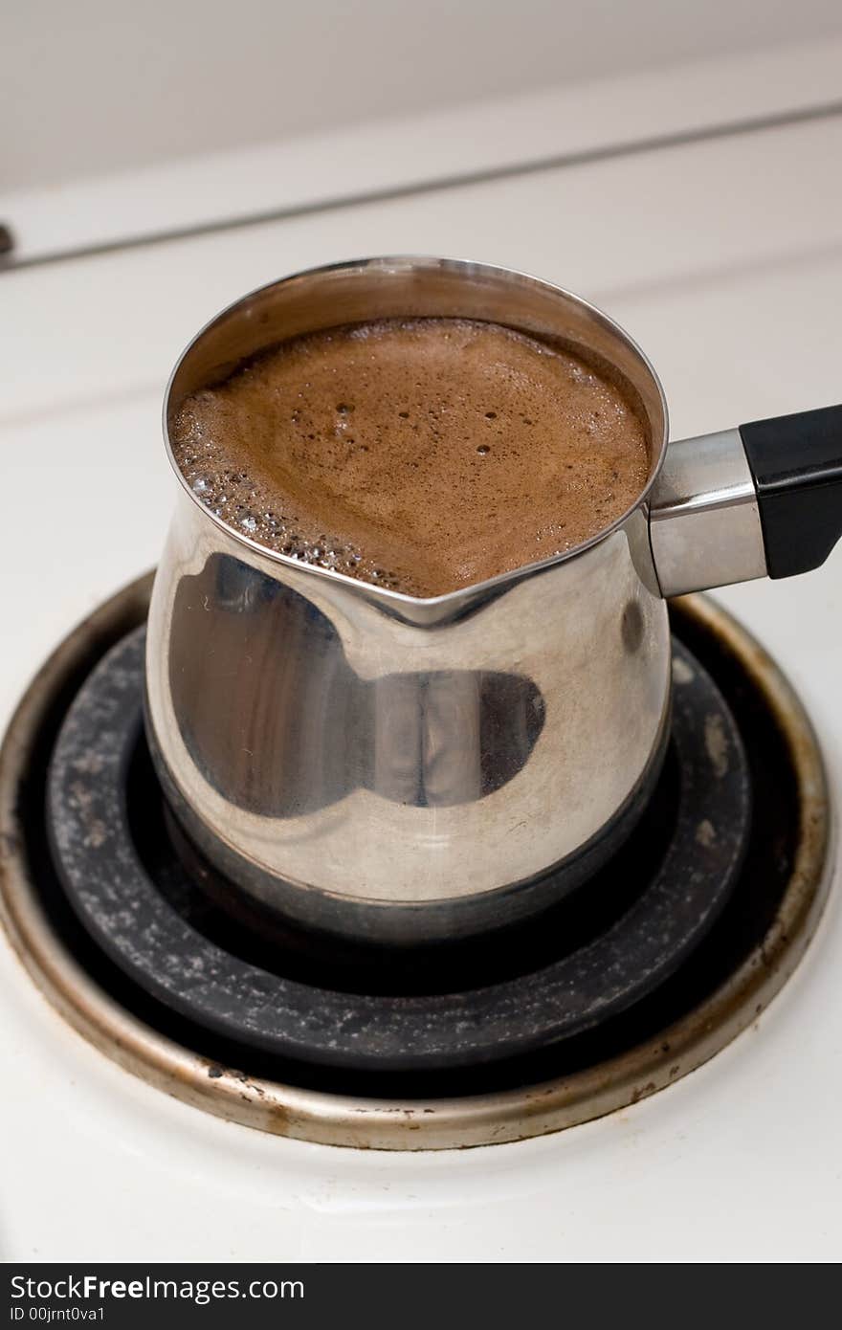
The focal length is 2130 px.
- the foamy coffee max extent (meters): 0.088
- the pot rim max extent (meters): 0.091
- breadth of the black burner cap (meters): 0.127
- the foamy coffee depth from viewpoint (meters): 0.403
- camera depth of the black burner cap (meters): 0.416
